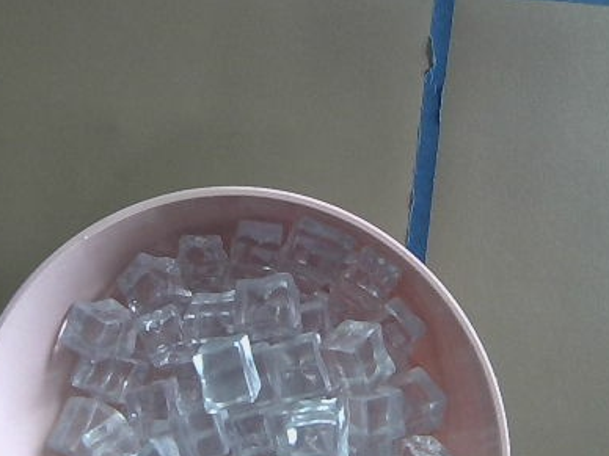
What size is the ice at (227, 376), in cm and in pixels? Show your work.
Actual size: about 2.7 cm
Edges: (219, 339), (234, 404)
Size in the image = sqrt((234 - 219)^2 + (404 - 339)^2) = 67 px
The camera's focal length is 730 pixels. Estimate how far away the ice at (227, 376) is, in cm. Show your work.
Depth = focal length * actual size / size in the image = 730 * 2.7 / 67 = 29.4 cm
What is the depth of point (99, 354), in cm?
31.7
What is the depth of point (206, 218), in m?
0.307
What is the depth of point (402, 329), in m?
0.307
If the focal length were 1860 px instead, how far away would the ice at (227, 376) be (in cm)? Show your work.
Depth = focal length * actual size / size in the image = 1860 * 2.7 / 67 = 75.0 cm
